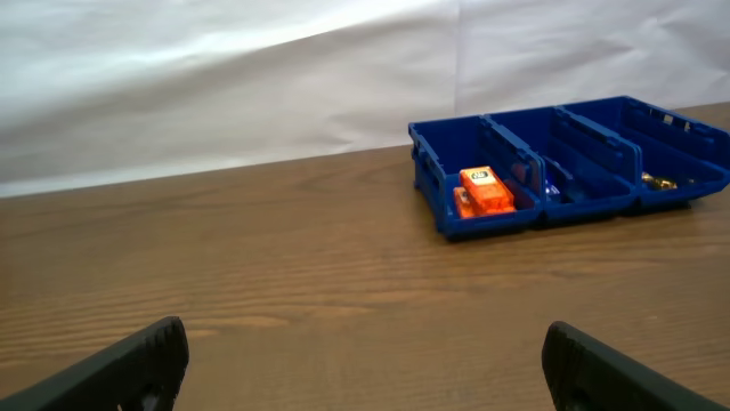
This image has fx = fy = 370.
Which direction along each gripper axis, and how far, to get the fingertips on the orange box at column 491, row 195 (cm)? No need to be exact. The hand-frame displacement from the fingertips to the orange box at column 491, row 195 is 12cm to the right, 9cm down and 29cm forward.
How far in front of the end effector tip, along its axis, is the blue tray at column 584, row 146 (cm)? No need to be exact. The blue tray at column 584, row 146: 36cm.
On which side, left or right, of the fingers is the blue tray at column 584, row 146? Right for the blue tray at column 584, row 146.
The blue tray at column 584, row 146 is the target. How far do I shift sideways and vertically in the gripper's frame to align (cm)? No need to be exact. The sideways and vertical offset from the gripper's axis to the blue tray at column 584, row 146 is 24cm to the right and 5cm down.
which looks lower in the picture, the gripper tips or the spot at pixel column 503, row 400 In the picture, the spot at pixel column 503, row 400 appears lower than the gripper tips.
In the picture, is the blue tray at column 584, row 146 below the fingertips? Nope.
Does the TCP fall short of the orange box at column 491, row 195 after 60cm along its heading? Nope
